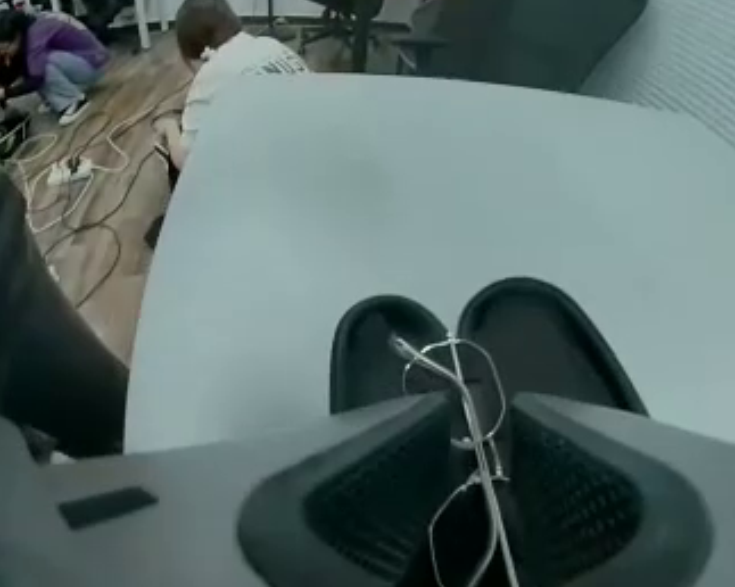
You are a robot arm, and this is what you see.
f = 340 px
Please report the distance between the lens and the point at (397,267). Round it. About 23 cm
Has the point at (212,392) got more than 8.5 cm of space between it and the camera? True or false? True
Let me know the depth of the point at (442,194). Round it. About 28 cm
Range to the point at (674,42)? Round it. About 48 cm
